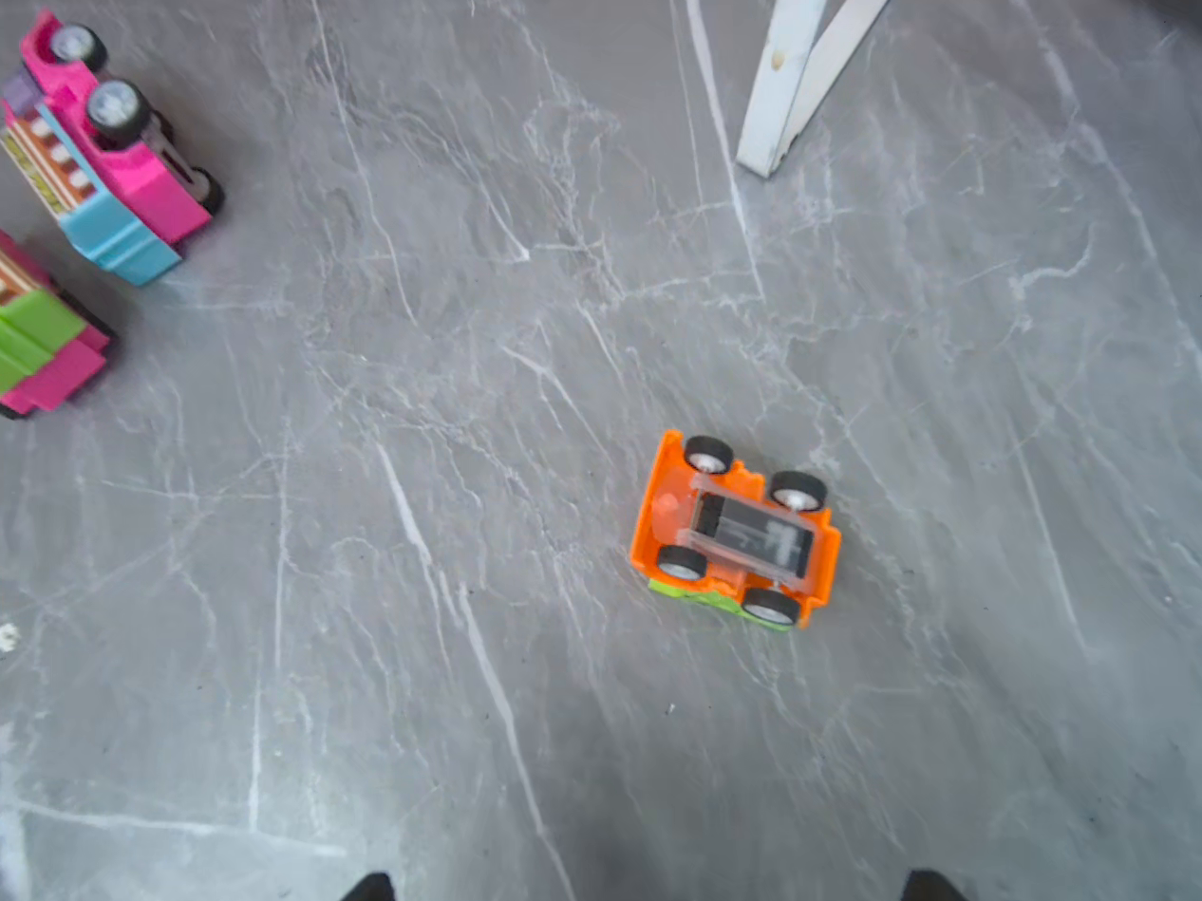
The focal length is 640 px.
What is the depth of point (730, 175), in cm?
19.9
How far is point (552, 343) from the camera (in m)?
0.178
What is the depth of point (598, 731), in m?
0.154
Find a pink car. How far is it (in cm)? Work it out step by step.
Location: (86, 137)
Endpoints: (38, 196), (149, 104)
Apparent span = √((149 - 38)² + (196 - 104)²) = 144 px
Real span ≈ 3.2 cm
Distance from the camera = focal length × real span / apparent span = 640 × 3.2 / 144 = 14.2 cm
